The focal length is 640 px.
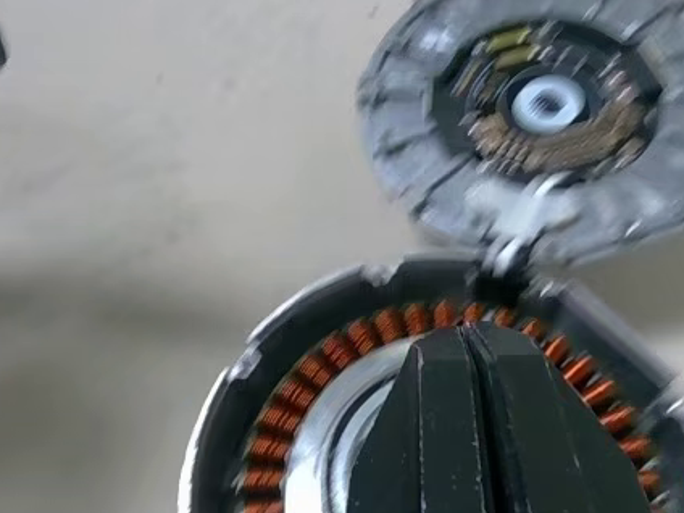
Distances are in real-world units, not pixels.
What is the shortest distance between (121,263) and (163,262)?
11 millimetres

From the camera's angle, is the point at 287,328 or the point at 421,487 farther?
the point at 287,328

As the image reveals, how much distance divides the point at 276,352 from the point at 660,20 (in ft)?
0.407

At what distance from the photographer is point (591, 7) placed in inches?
6.17

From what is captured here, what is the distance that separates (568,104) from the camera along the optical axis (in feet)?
0.495

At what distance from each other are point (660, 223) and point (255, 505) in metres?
0.099

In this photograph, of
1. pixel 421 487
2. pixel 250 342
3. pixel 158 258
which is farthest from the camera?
pixel 158 258

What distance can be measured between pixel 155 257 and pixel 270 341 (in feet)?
0.203

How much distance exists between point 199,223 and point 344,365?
73 millimetres

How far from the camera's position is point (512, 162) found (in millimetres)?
144

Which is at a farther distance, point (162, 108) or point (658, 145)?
point (162, 108)

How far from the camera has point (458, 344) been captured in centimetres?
8.7

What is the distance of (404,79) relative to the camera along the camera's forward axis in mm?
157

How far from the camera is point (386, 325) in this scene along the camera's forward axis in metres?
0.130

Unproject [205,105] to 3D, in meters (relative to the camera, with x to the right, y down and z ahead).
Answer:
(-0.043, -0.048, 0.208)

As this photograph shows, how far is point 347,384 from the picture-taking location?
0.125 metres

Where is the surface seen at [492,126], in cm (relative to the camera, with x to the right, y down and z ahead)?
(3.6, -3.1, 15.0)

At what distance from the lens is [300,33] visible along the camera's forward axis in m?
0.225

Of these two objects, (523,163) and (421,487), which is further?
(523,163)

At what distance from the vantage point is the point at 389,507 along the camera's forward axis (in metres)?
0.063

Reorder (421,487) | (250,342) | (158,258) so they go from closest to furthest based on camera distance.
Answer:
(421,487) → (250,342) → (158,258)

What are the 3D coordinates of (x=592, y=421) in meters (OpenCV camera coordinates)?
(0.029, 0.019, 0.071)

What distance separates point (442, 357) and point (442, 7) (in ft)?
0.367
